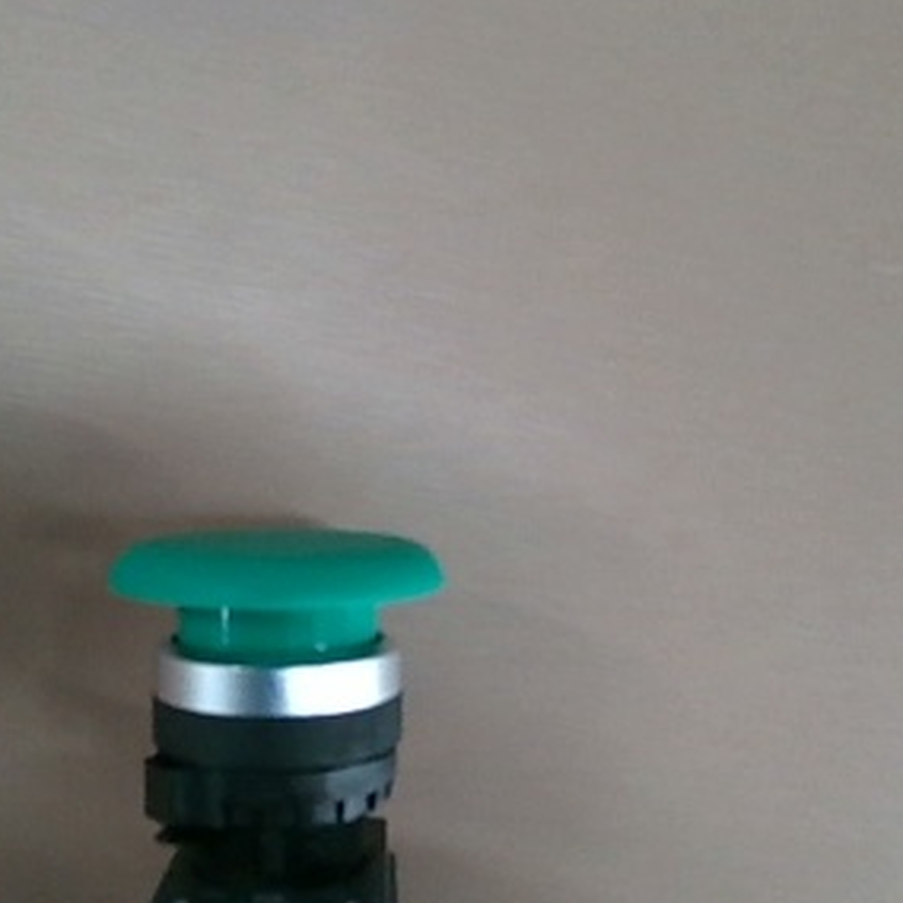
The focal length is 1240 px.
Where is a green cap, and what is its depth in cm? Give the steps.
Location: (281, 592)
Edge pixels: (125, 597), (424, 597)
Span in pixels = 424 - 125 = 299 px
Actual span: about 3.4 cm
Distance from the camera = focal length * actual span / span in pixels = 1240 * 3.4 / 299 = 14.1 cm
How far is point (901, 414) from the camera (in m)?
0.199
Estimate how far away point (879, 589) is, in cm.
20.1
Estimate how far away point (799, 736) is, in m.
0.201
